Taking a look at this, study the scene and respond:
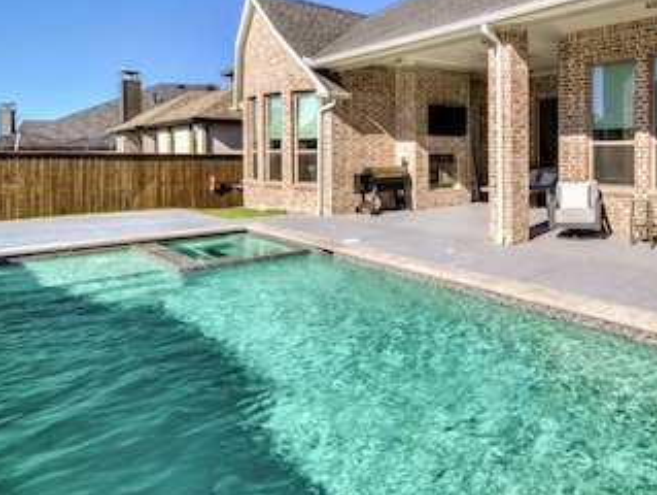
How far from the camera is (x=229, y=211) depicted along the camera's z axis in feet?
53.1

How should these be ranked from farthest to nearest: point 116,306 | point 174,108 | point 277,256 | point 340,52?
point 174,108 > point 340,52 > point 277,256 > point 116,306

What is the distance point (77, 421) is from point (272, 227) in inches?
275

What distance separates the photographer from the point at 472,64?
1218cm

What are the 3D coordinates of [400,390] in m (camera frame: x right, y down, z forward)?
(0.59, 1.05, 4.21)

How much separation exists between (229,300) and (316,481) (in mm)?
3946

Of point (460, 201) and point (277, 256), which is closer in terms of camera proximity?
point (277, 256)

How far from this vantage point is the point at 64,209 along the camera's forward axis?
1605 centimetres

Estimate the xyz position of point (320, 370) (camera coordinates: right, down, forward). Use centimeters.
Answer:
(-1, 97, 474)

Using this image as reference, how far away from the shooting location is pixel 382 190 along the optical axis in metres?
13.2

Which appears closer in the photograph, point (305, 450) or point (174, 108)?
point (305, 450)

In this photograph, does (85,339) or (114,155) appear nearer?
(85,339)

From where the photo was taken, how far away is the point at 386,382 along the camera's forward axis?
14.3 feet

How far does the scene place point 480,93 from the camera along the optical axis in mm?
13565

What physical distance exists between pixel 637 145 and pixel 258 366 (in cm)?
669

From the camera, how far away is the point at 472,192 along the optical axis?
14142 millimetres

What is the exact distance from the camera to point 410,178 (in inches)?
525

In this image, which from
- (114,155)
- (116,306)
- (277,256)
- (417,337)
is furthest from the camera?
(114,155)

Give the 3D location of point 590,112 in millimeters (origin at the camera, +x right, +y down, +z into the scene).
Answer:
(4579, -2338, 8297)

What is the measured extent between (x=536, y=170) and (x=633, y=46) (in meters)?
5.62

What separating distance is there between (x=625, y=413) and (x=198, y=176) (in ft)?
51.7

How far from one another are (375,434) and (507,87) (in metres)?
5.86

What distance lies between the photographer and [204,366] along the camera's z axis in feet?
16.8
